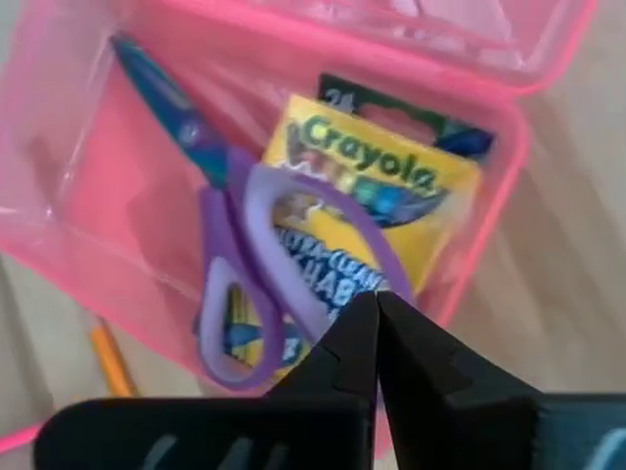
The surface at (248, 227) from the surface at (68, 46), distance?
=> 6.6 in
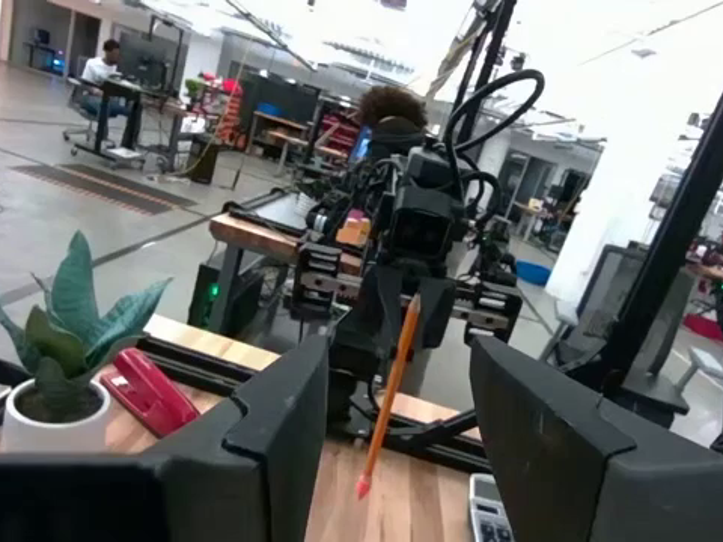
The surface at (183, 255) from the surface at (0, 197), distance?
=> 57.7 in
